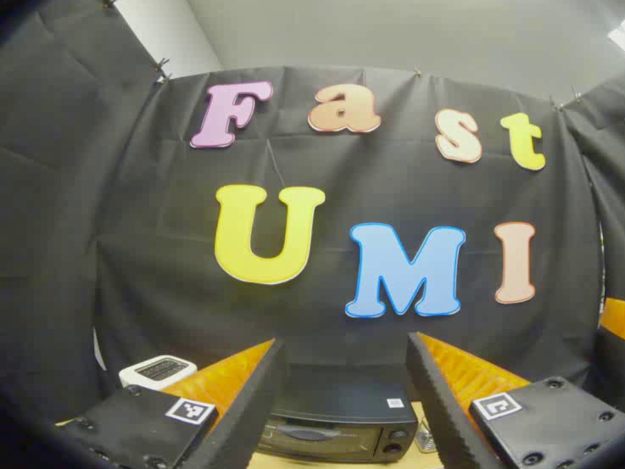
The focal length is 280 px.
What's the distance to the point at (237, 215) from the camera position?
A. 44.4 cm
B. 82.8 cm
B
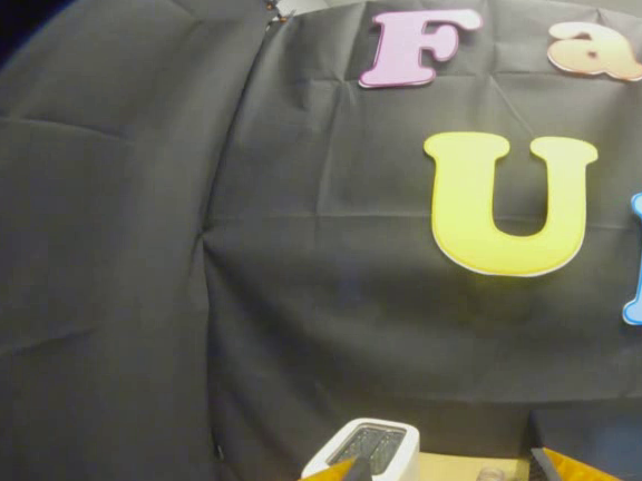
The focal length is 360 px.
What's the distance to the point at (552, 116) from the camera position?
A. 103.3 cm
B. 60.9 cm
B
